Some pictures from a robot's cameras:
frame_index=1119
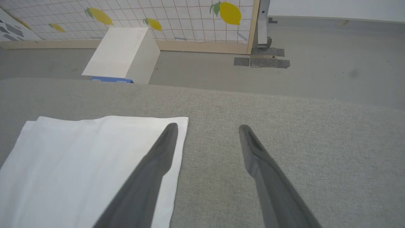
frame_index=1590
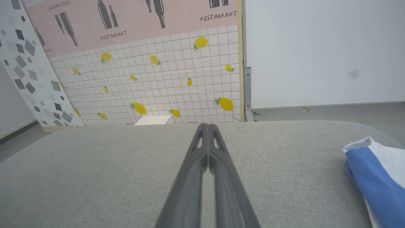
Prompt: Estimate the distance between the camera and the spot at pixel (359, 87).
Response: 92.9 cm

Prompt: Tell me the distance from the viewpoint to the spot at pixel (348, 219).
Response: 18.3 cm

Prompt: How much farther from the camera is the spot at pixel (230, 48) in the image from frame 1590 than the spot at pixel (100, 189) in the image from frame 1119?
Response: 58.4 cm

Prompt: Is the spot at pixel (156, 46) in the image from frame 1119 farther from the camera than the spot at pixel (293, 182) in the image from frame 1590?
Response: yes

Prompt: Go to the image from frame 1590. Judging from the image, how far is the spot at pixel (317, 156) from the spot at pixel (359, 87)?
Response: 102.8 cm

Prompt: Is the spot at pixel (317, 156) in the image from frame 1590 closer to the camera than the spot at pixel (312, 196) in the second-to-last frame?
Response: no

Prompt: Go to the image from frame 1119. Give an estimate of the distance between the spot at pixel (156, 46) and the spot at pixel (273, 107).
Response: 75.5 cm

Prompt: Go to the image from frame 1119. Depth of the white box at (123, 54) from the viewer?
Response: 67.2 cm

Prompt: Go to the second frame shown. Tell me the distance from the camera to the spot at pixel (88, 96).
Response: 112.2 cm

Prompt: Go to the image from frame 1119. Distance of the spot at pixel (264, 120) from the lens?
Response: 24.0 cm

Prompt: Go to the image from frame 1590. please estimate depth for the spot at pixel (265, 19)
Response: 86.8 cm

